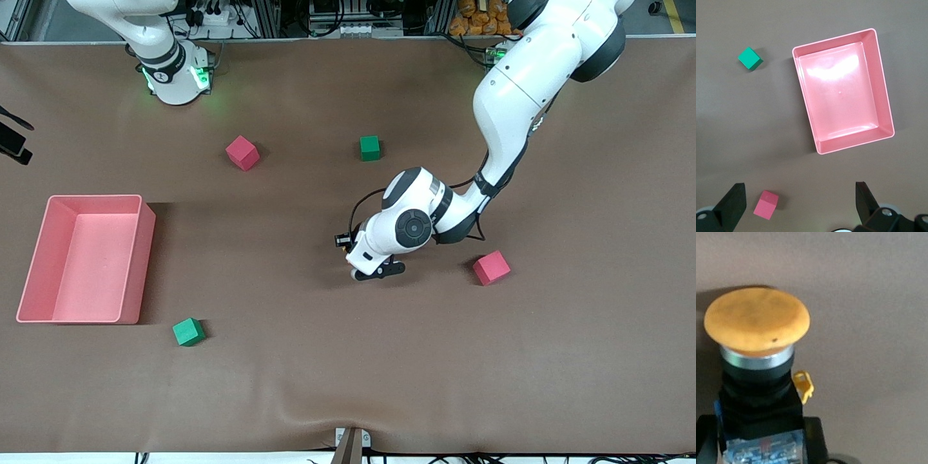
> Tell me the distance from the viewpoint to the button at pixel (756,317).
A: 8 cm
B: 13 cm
B
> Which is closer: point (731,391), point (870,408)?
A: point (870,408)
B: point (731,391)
B
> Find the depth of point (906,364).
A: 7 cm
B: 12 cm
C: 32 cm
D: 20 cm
D
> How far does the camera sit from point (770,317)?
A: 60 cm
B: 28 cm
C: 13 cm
C
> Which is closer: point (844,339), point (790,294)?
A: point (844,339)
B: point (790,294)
B
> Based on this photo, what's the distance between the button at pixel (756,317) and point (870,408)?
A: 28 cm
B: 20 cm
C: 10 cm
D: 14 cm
C
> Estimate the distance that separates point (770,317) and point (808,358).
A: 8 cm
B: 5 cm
B
